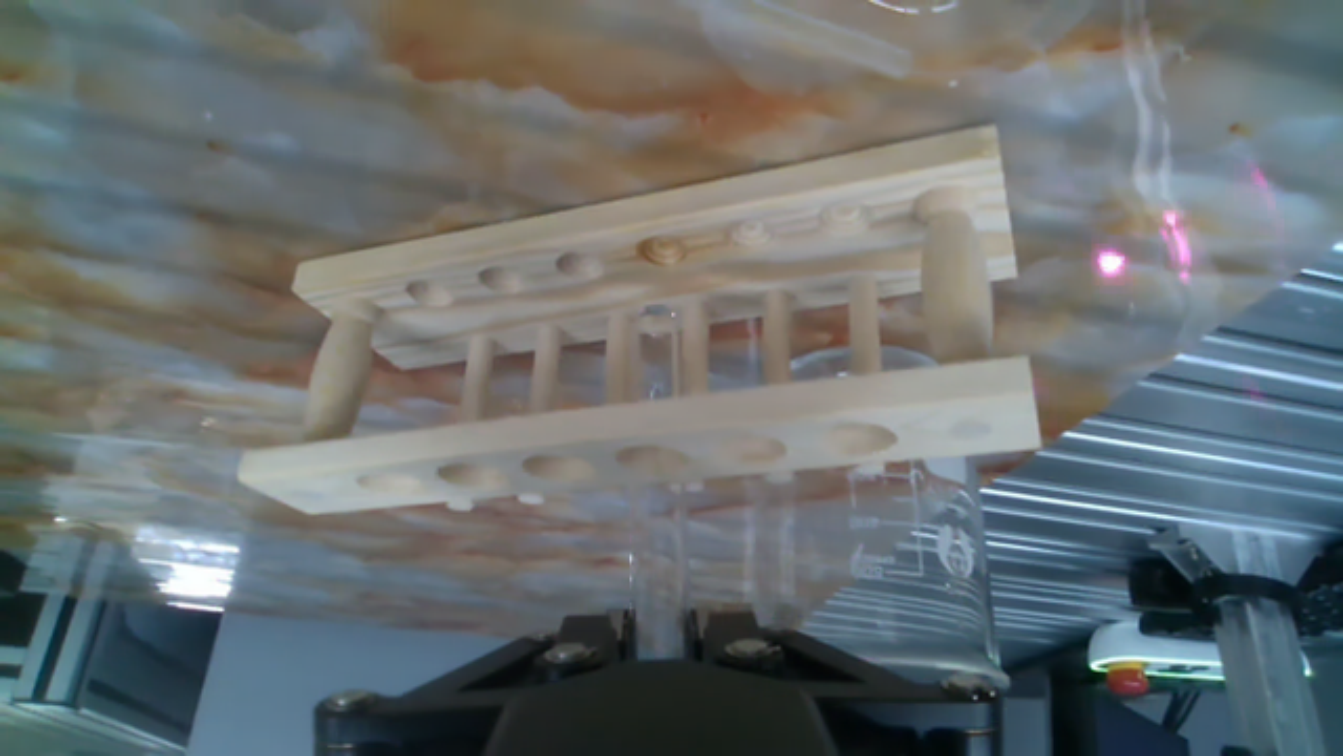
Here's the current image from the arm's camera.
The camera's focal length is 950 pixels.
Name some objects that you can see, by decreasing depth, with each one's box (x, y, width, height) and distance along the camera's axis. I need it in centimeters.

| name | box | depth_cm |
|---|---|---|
| red emergency stop button | [1106, 662, 44, 35] | 73.8 |
| glass beaker | [793, 346, 214, 341] | 31.8 |
| wooden test tube rack | [239, 128, 800, 386] | 28.5 |

